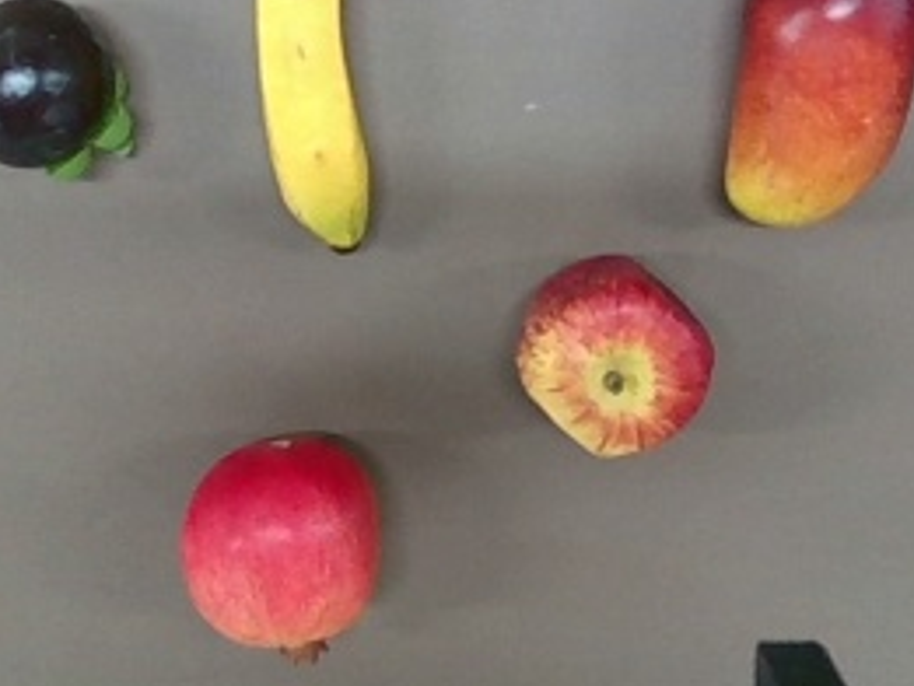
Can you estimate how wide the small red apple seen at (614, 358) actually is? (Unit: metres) 0.071 metres or so.
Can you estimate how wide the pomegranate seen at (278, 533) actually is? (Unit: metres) 0.073 metres or so.
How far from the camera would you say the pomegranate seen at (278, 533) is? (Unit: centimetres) The camera is 49.3 centimetres from the pomegranate seen at (278, 533).
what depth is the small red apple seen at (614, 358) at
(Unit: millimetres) Looks like 479 millimetres.
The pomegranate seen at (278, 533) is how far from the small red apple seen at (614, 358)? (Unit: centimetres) About 13.8 centimetres.
